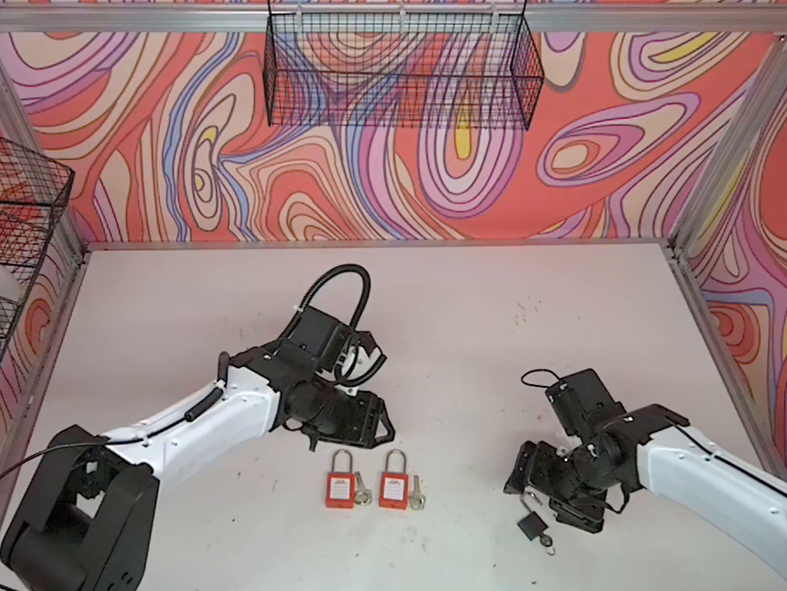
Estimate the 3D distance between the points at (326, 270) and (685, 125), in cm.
75.9
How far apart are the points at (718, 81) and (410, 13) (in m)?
0.533
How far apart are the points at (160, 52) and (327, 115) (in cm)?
28.3
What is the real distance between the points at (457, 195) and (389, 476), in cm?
56.1
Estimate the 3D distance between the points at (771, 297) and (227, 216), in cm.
95.4
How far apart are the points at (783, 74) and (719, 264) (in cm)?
33.8
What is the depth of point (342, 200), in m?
1.208
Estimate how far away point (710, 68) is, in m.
1.020
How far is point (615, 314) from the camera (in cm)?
113.5
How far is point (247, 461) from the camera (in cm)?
94.5
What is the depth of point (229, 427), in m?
0.579
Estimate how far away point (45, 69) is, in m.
0.989
